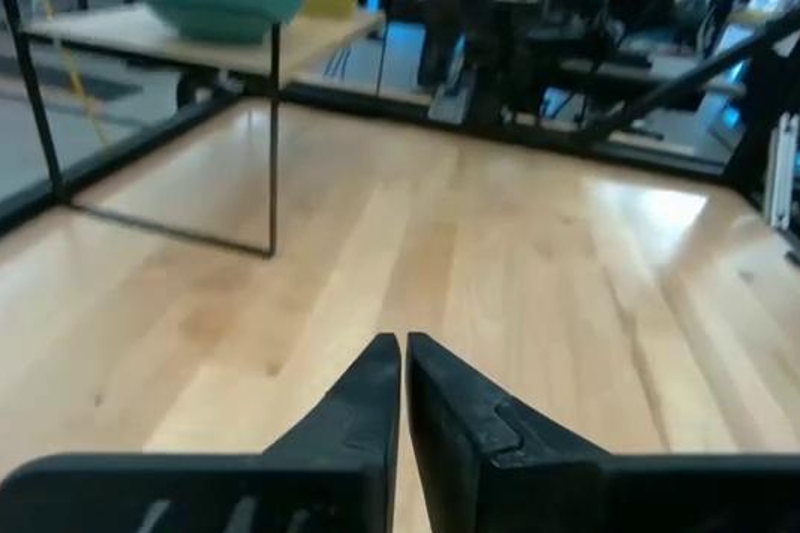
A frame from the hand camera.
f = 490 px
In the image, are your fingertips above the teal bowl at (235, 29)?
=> no
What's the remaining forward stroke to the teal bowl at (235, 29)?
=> 0.29 m
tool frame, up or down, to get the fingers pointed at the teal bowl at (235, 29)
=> up
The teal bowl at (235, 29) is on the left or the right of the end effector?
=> left
